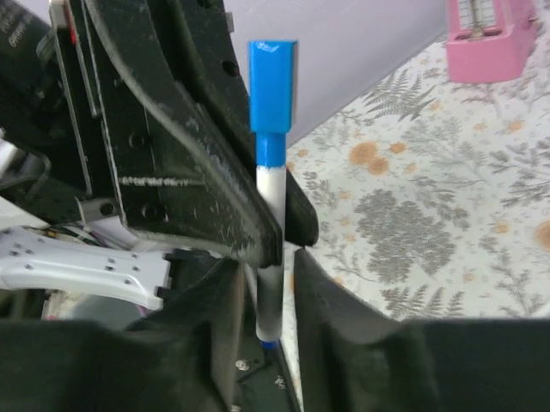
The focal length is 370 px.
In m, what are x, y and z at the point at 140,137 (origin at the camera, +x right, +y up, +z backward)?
(-0.055, 0.028, -0.151)

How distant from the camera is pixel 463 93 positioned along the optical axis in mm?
534

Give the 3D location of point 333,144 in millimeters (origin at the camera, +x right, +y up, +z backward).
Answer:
(98, 103, -631)

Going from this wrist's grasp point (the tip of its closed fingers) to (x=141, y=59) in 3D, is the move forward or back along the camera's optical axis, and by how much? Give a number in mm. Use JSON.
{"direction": "back", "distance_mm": 22}

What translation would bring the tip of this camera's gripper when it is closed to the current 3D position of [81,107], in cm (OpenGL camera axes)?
(-7.8, 6.1, -0.5)

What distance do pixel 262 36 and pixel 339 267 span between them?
1.265ft

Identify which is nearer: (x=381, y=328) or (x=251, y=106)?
(x=381, y=328)

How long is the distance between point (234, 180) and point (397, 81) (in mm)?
584

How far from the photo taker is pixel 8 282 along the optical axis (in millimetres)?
405

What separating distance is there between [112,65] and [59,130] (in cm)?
11.4

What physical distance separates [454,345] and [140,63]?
127 mm

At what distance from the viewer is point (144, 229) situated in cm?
15.3

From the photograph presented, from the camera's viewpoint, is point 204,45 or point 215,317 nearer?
point 215,317

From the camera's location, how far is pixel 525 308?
1.192 ft

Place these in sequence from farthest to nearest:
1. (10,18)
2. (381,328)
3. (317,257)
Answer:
(317,257) > (10,18) > (381,328)

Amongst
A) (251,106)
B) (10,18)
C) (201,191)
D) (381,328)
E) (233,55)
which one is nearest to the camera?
(381,328)

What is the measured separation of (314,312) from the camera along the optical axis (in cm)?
8.4

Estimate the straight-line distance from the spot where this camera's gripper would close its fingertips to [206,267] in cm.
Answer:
33.6

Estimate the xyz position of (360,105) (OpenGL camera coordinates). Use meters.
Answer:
(0.147, 0.173, -0.642)

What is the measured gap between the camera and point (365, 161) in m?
0.572

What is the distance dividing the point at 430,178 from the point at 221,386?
47.1 centimetres

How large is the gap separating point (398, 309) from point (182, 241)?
1.168ft

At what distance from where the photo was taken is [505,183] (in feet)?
1.433

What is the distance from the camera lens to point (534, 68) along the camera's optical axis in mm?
491

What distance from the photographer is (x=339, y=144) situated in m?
0.623

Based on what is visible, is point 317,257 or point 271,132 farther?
point 317,257

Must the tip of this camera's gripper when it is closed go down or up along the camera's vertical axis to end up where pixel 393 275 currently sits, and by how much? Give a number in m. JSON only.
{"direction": "down", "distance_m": 0.066}
